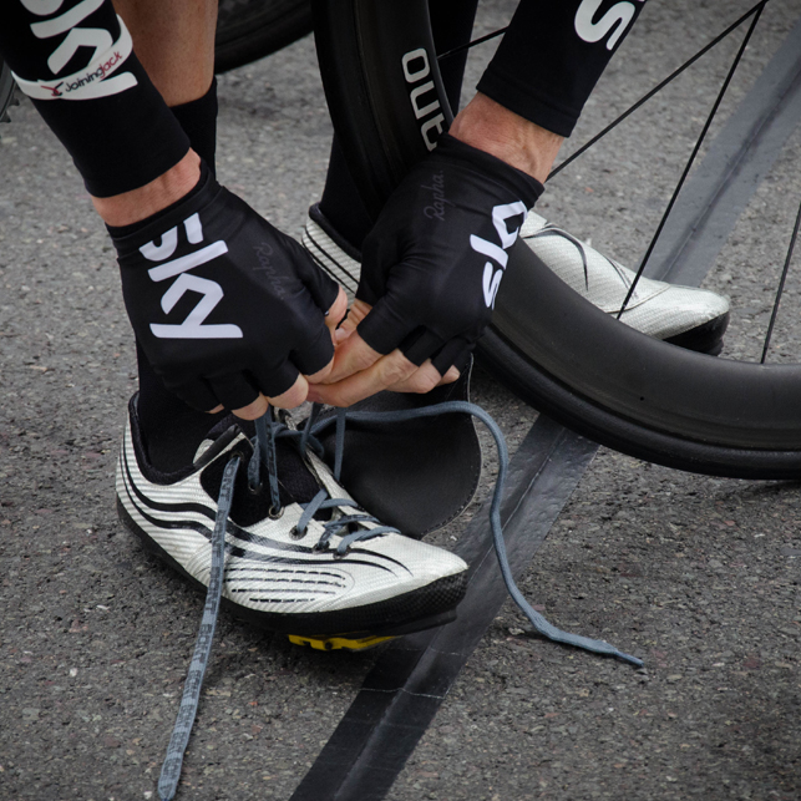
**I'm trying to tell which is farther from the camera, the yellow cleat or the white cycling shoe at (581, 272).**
white cycling shoe

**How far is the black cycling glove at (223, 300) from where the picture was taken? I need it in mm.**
810

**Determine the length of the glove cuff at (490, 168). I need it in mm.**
60

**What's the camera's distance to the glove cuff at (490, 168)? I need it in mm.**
874

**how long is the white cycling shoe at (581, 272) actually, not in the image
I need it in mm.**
293

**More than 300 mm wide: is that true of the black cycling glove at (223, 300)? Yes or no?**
no

